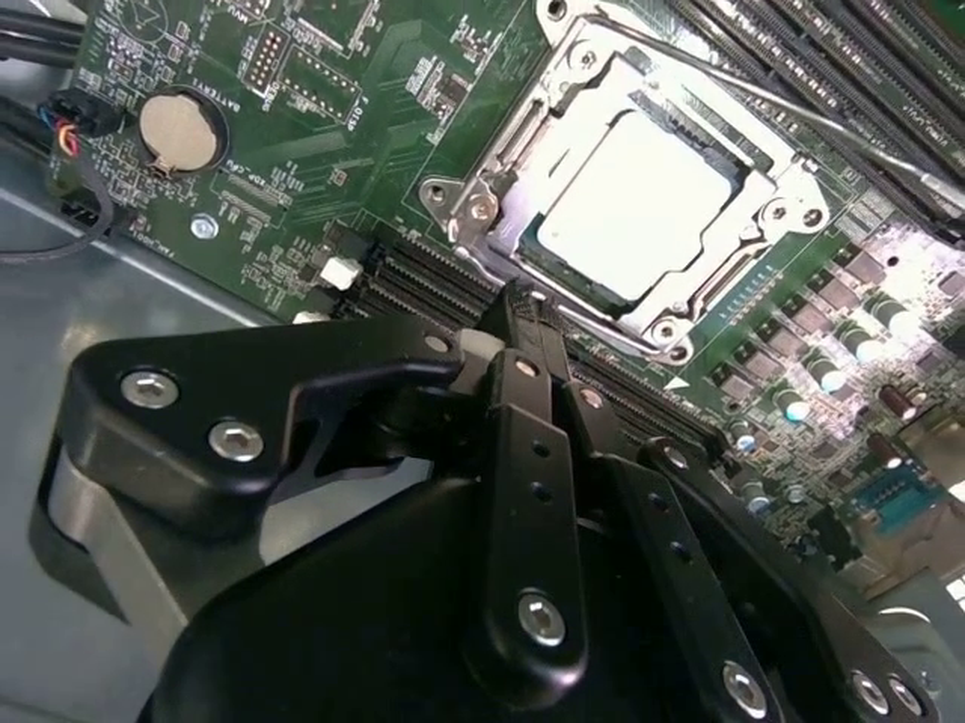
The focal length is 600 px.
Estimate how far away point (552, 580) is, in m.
0.068
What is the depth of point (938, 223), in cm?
16.9
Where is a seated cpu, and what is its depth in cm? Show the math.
Location: (643, 202)
Edge pixels: (589, 277), (686, 145)
Span in the image = sqrt((686 - 589)**2 + (277 - 145)**2) = 164 px
Physical span ~ 4.4 cm
Depth = focal length * physical span / span in the image = 600 * 4.4 / 164 = 16.1 cm
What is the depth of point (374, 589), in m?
0.065
